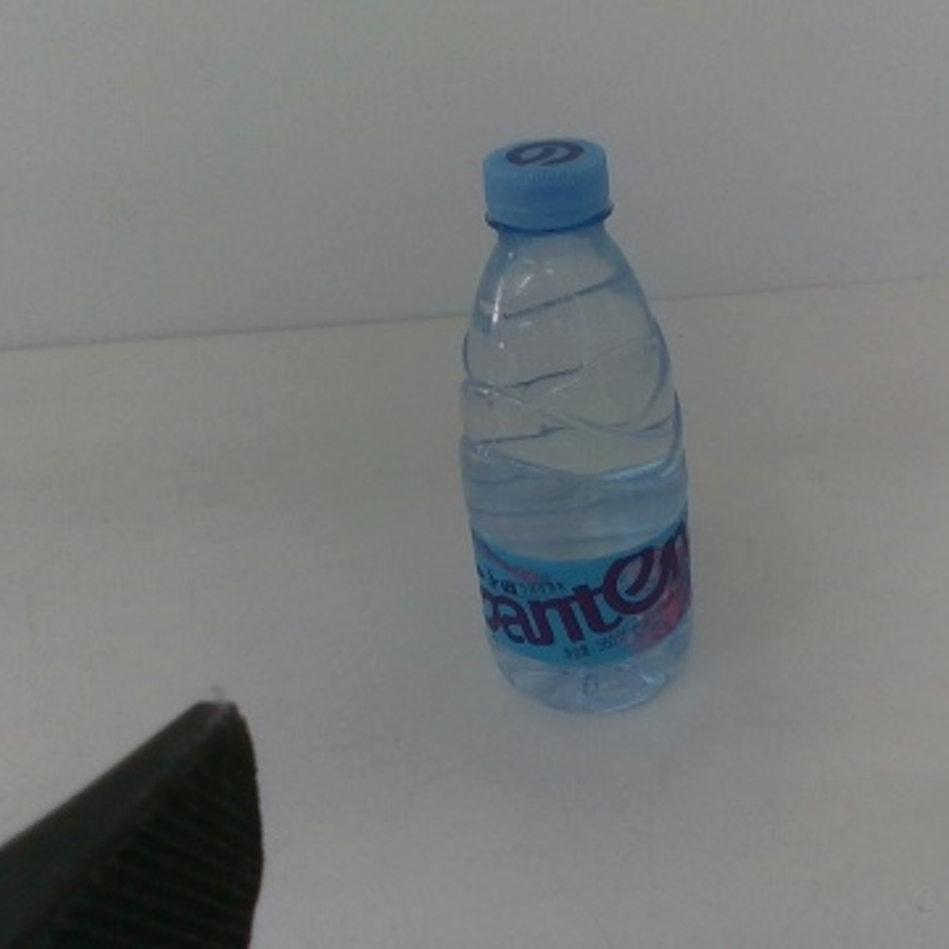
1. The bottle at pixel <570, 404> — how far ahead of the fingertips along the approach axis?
About 202 mm.
